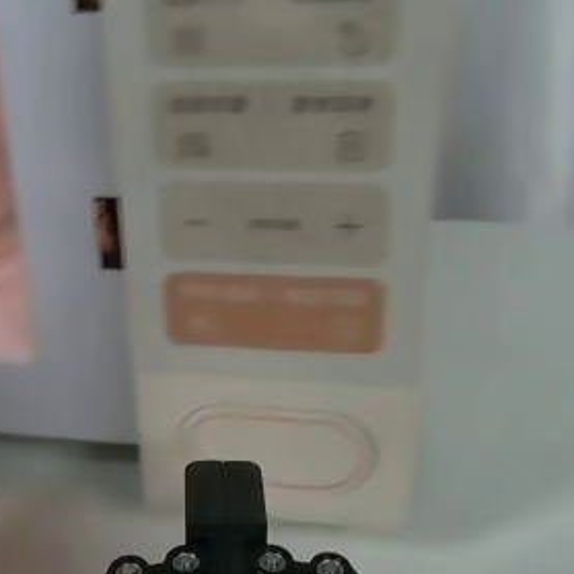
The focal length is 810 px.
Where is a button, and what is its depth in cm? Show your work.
Position in the image: (276, 449)
Edges: (184, 450), (375, 450)
Apparent size = 375 − 184 = 191 px
Real size ≈ 5.6 cm
Depth = focal length × real size / apparent size = 810 × 5.6 / 191 = 23.7 cm
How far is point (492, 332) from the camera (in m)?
0.363
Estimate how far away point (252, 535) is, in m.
0.147
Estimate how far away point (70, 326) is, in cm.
24.8
